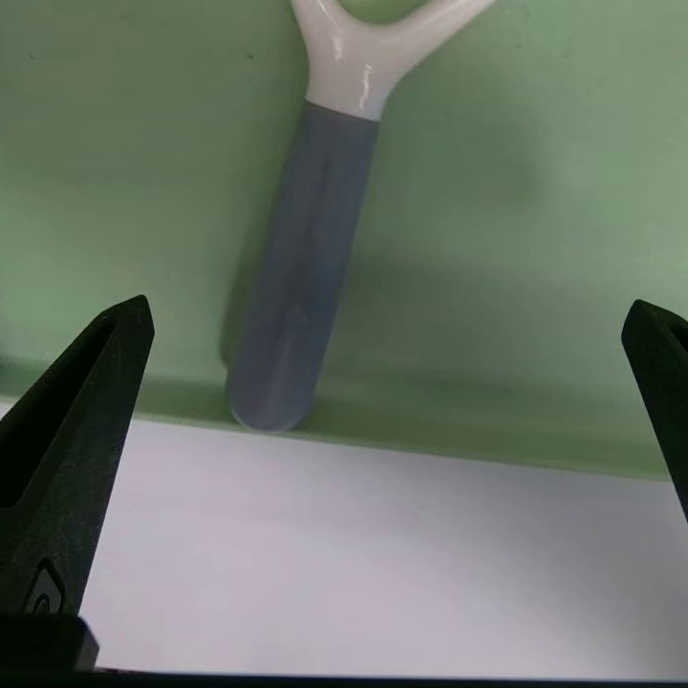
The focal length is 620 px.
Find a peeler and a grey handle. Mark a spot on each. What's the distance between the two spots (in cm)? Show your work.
Peeler: pixel (362, 53), depth ≈ 12.6 cm
Grey handle: pixel (311, 230), depth ≈ 14.2 cm
Gap in the image plane ≈ 3.5 cm
Depth gap = 14.2 − 12.6 = 1.6 cm
Distance = √(gap in the image plane² + depth gap²) = √(3.5² + 1.6²) = 3.8 cm
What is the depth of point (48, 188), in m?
0.156
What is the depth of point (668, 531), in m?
0.202
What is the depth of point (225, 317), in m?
0.171
